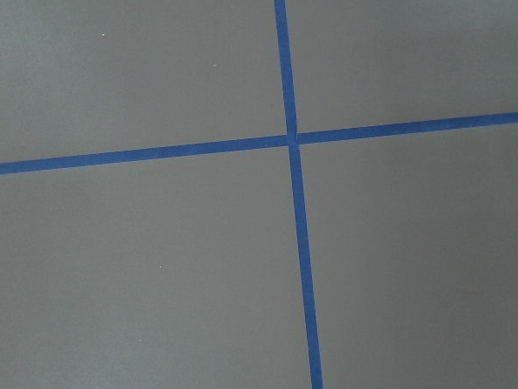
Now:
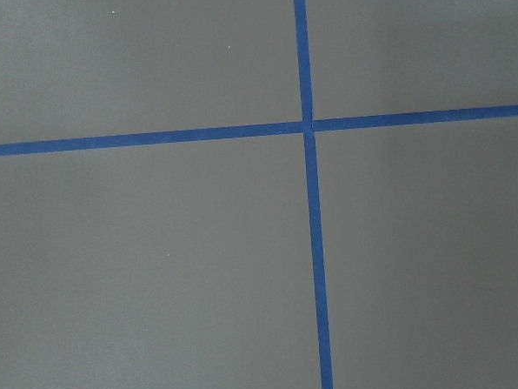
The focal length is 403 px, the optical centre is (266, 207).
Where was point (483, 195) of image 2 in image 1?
[464, 202]
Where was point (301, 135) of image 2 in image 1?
[286, 148]
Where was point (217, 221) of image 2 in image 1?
[207, 233]
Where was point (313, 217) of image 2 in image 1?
[300, 227]
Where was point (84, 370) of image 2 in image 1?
[81, 381]
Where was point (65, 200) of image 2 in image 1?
[60, 216]
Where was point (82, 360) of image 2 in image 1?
[78, 372]
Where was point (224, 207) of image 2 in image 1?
[214, 219]
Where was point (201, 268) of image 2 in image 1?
[192, 279]
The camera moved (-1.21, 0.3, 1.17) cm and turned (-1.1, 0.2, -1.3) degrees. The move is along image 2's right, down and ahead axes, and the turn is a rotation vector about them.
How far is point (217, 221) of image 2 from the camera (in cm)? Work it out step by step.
Match in image 1: (207, 233)
Lens distortion: small
Without the rotation = (207, 233) rotated by (1.1, -0.2, 1.3) degrees = (205, 224)
Shift in x = 205 - 217 = -12 px
Pixels from centre = 205 - 266 = -61 px
Depth = (focal length * move right - pixels from centre * move ahead) / shift = (403 * (-1.21) - (-61) * 1.17) / (-12) = (-487.63 - (-71.37)) / (-12) = -416.26 / (-12) = 34.7 cm
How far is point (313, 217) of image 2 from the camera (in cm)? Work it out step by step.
Match in image 1: (300, 227)
Lens distortion: small
Without the rotation = (300, 227) rotated by (1.1, -0.2, 1.3) degrees = (298, 220)
Shift in x = 298 - 313 = -15 px
Pixels from centre = 298 - 266 = 32 px
Depth = (focal length * move right - pixels from centre * move ahead) / shift = (403 * (-1.21) - 32 * 1.17) / (-15) = (-487.63 - 37.44) / (-15) = -525.07 / (-15) = 35.0 cm
